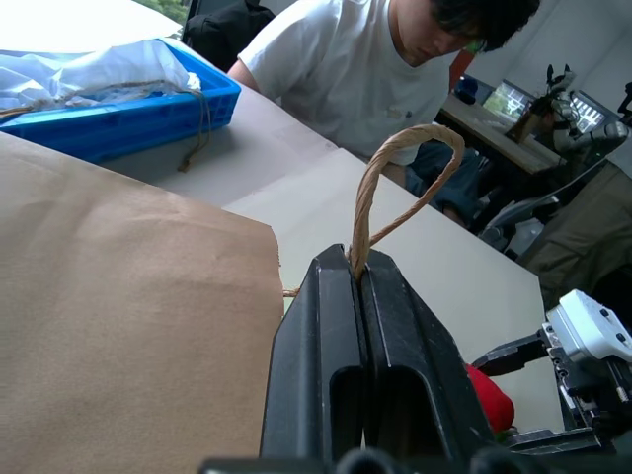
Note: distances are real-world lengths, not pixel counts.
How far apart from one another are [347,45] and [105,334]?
777mm

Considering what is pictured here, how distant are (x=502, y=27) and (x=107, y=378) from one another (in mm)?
755

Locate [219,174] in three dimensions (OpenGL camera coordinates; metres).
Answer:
(-0.105, 0.073, -0.435)

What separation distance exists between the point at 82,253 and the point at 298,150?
47.1cm

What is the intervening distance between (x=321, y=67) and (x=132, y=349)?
764mm

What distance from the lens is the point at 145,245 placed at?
0.152 m

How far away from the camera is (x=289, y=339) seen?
0.210 feet

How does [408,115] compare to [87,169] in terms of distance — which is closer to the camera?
[87,169]

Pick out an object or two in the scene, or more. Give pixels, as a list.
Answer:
- twine handle (395, 189)

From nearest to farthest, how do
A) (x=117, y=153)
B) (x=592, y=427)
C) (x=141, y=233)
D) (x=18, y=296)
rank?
(x=18, y=296) → (x=141, y=233) → (x=592, y=427) → (x=117, y=153)

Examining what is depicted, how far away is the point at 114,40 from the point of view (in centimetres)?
36.4

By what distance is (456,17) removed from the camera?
63.6cm

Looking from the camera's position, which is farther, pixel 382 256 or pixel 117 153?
pixel 117 153

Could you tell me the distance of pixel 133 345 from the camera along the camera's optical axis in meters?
0.126

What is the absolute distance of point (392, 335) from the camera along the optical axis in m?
0.064

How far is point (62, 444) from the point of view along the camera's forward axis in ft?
0.336

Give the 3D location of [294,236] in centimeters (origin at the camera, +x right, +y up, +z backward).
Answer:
(-2.0, 0.3, -40.7)

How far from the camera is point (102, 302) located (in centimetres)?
13.5
